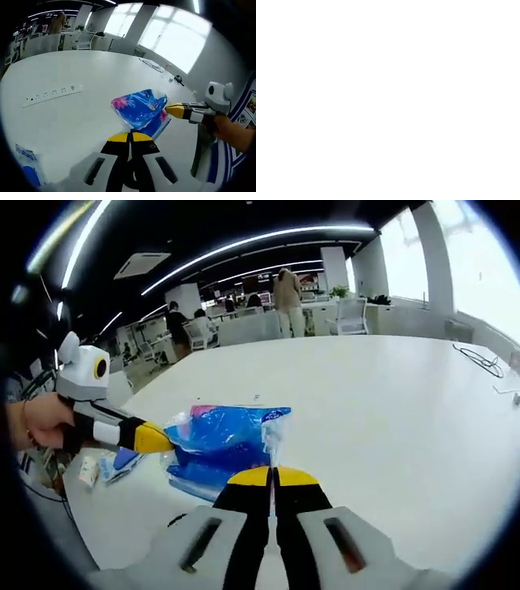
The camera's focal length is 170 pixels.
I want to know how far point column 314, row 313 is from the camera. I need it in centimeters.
267.1 centimeters
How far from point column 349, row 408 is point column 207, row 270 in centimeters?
641.2 centimeters
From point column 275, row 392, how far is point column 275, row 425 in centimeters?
32.3 centimeters
